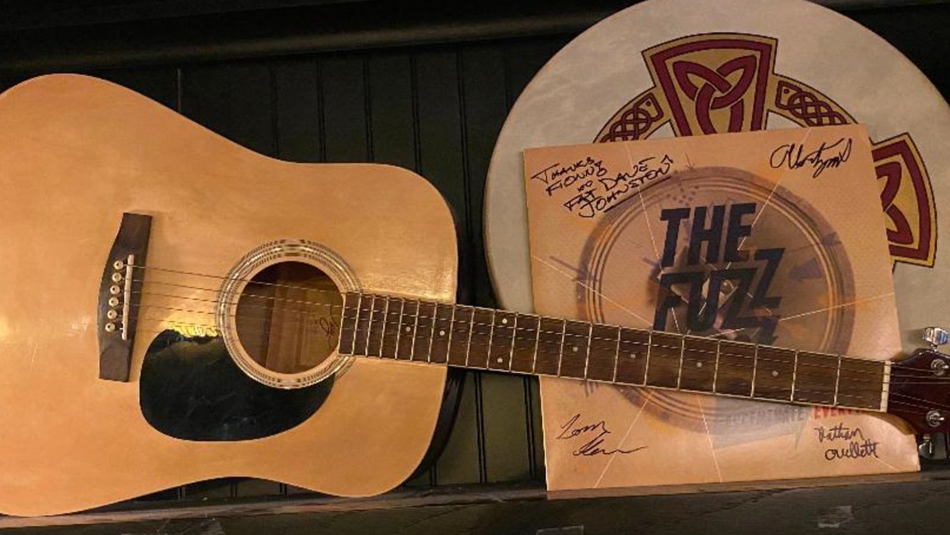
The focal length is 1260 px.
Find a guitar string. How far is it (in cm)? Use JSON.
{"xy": [527, 330], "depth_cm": 109.6}
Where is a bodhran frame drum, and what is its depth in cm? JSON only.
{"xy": [759, 90], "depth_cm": 115.8}
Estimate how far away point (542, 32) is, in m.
1.243
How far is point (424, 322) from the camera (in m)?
1.100
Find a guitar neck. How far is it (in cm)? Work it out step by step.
Position in the image: (603, 350)
Opposite edges: (343, 321), (889, 384)
Size in pixels = √((889 - 343)² + (384 - 321)²) = 550 px
True size ≈ 47.6 cm
Depth = focal length × true size / size in pixels = 1260 × 47.6 / 550 = 109.0 cm
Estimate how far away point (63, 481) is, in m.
1.099
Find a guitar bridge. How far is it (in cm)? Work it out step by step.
Position in the image: (121, 298)
Opposite edges: (109, 378), (133, 213)
Size in pixels = √((133 - 109)² + (378 - 213)²) = 167 px
True size ≈ 14.7 cm
Depth = focal length × true size / size in pixels = 1260 × 14.7 / 167 = 110.9 cm
